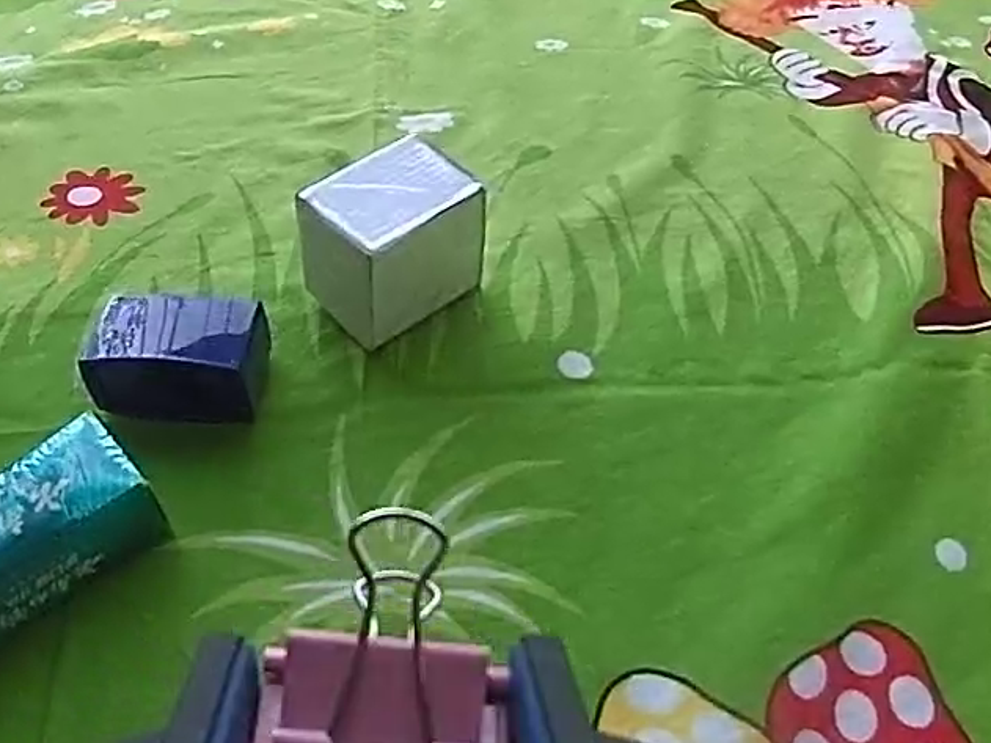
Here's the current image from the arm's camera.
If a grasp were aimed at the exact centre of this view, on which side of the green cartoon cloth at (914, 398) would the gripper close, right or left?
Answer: left
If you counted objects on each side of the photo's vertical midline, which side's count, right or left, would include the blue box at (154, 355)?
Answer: left
